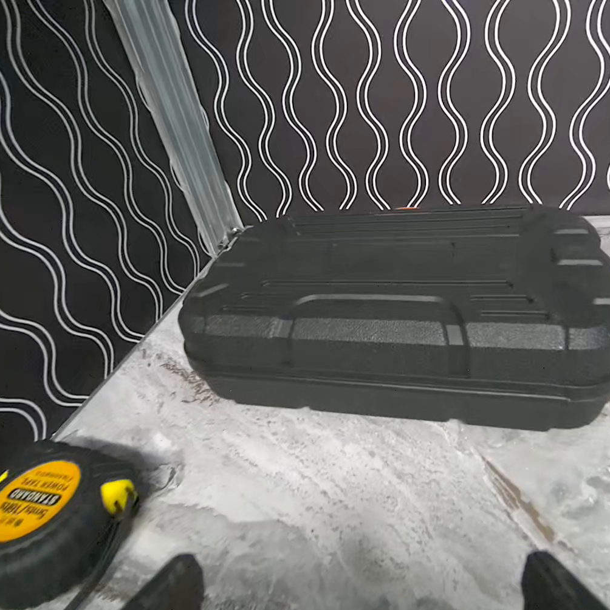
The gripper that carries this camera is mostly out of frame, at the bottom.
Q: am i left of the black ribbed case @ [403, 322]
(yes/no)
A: yes
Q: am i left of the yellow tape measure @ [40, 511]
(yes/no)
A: no
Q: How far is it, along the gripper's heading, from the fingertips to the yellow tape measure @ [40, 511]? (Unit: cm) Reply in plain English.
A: Depth-wise, along the approach, the yellow tape measure @ [40, 511] lies in front of the fingers by 7.3 cm.
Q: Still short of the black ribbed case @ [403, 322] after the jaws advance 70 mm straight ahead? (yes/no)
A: yes
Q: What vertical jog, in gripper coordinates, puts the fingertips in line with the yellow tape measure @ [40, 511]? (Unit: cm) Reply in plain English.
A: In the gripper frame, the vertical correction needed to align with the yellow tape measure @ [40, 511] is 6.1 cm down.
